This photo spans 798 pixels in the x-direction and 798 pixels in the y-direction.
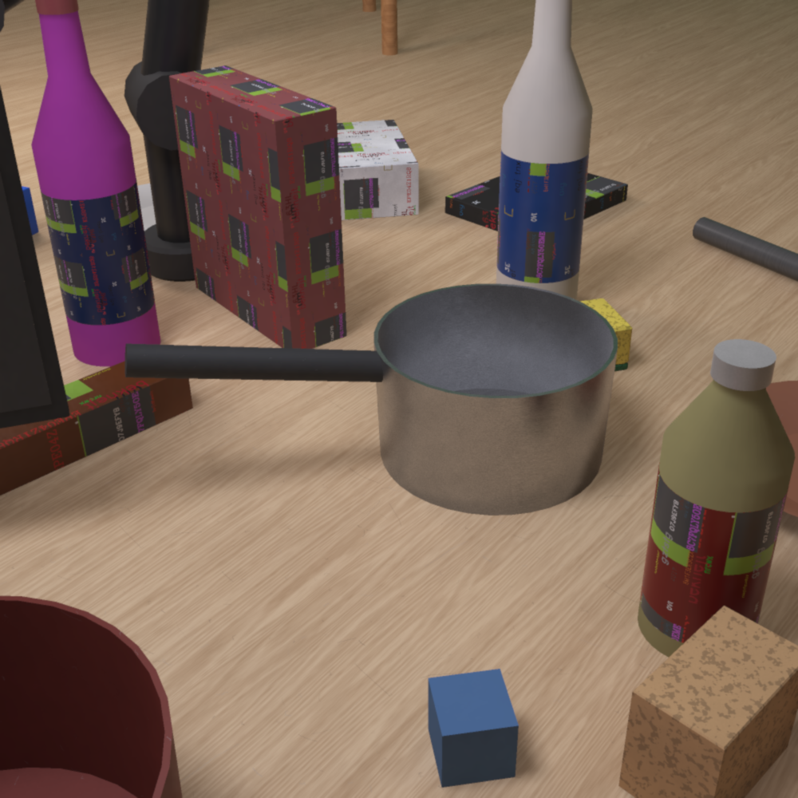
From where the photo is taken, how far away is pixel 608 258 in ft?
3.511

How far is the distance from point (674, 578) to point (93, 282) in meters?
0.527

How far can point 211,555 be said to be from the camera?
675 mm

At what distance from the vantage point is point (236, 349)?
26.74 inches

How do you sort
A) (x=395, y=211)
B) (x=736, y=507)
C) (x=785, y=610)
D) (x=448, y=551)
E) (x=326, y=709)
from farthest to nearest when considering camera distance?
(x=395, y=211), (x=448, y=551), (x=785, y=610), (x=326, y=709), (x=736, y=507)

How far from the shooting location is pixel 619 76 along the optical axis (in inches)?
66.34

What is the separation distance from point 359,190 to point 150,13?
306 mm

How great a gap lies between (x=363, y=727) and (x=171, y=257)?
1.959ft

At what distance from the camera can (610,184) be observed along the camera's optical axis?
3.922 feet

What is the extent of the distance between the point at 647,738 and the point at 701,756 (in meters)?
0.029

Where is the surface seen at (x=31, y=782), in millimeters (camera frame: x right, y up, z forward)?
(-185, -193, 521)

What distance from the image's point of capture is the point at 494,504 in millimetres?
702

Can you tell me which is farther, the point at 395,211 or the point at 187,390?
the point at 395,211

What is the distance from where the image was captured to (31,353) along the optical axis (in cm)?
62.4

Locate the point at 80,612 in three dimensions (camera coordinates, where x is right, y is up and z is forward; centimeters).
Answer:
(-14.3, -9.6, 46.6)

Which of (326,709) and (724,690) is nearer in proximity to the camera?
(724,690)

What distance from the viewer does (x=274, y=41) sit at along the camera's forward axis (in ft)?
6.348
